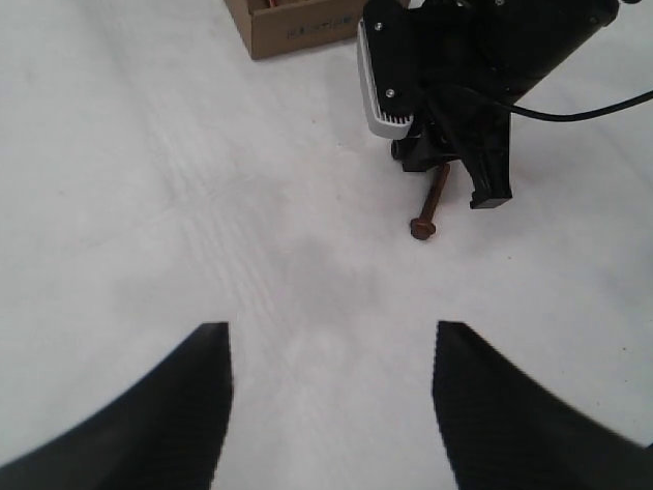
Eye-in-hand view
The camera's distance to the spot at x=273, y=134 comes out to 15.9 inches.
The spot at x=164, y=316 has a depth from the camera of 13.6 inches.
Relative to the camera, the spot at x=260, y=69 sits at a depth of 16.7 inches.
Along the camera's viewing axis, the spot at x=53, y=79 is 15.5 inches out.
